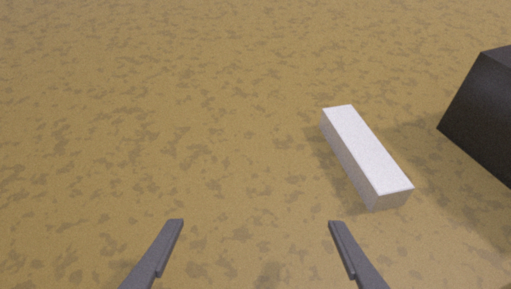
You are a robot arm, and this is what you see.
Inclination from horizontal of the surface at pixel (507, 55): 0 degrees
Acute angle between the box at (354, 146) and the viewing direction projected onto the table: 15 degrees
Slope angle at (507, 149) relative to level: 90 degrees
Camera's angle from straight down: 45 degrees
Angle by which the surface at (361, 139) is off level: 0 degrees
